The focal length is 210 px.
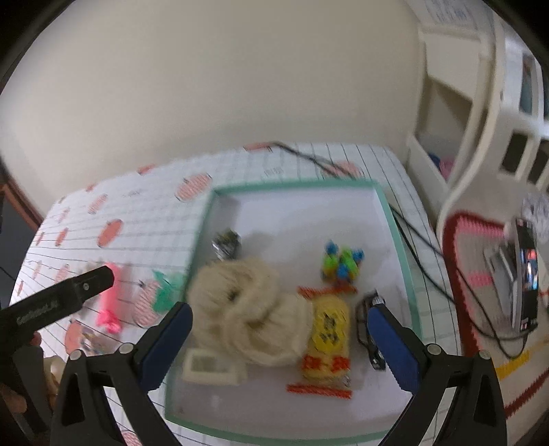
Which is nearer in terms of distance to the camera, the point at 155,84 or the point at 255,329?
the point at 255,329

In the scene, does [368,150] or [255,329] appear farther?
[368,150]

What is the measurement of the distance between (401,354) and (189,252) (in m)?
0.256

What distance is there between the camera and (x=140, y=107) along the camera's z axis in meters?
0.324

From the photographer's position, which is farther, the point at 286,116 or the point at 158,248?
the point at 286,116

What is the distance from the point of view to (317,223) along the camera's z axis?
0.887 ft

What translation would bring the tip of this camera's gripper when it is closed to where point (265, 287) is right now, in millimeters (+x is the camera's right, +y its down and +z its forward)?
(-12, 6, 45)

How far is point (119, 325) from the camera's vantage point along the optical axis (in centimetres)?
19.3

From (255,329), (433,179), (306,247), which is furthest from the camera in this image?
(433,179)

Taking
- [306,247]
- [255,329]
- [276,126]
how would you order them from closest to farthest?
[255,329], [306,247], [276,126]

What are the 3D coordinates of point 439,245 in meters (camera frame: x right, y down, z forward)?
(0.227, 0.011, 0.233)

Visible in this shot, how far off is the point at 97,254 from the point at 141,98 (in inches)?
13.21

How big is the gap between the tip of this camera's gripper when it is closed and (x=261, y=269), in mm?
68

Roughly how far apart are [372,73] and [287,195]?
28.6cm

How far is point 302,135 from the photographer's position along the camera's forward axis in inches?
15.87

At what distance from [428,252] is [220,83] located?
45.5cm

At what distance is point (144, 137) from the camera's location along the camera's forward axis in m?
0.389

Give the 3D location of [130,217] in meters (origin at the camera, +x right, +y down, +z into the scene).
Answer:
(-0.267, -0.036, 0.309)

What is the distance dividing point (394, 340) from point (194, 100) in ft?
1.550

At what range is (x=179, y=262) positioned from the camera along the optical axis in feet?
0.816

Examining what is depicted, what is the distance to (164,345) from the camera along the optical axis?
68 mm

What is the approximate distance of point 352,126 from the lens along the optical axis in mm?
367

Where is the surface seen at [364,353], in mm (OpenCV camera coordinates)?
(84, 113, 169)

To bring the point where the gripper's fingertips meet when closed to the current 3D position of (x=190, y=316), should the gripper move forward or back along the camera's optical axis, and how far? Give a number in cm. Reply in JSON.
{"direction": "back", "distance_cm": 3.3}

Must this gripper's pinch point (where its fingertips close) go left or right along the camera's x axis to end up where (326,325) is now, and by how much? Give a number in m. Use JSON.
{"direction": "right", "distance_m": 0.040}

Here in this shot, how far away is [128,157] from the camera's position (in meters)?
0.428

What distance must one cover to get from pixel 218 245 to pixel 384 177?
0.968ft
